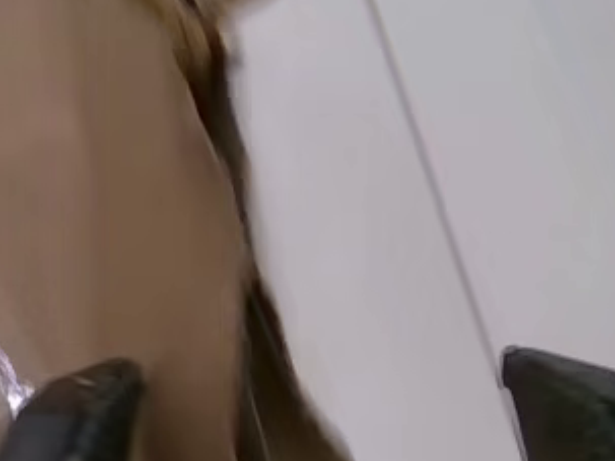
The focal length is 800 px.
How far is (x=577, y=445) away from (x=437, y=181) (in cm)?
20.9

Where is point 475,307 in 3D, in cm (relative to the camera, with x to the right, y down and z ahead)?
(5.5, 2.6, 26.9)

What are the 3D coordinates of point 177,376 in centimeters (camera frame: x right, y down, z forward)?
(-1.8, 2.0, 10.7)

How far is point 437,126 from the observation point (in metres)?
0.299

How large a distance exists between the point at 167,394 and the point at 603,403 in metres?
0.055

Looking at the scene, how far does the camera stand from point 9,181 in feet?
0.399

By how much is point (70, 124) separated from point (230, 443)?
57 millimetres

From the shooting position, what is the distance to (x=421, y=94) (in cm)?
30.2

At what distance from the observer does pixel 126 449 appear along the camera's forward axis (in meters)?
0.085

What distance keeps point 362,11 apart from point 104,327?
0.726 ft

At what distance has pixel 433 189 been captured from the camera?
28.5 centimetres

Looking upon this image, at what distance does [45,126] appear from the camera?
12.6cm

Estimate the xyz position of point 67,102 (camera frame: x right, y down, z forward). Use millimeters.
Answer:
(-38, -20, 128)

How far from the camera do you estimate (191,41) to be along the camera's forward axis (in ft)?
0.451

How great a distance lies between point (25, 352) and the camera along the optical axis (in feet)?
0.357

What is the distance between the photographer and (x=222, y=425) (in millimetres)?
103

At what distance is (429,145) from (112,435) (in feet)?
0.750

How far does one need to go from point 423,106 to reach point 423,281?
0.071 meters
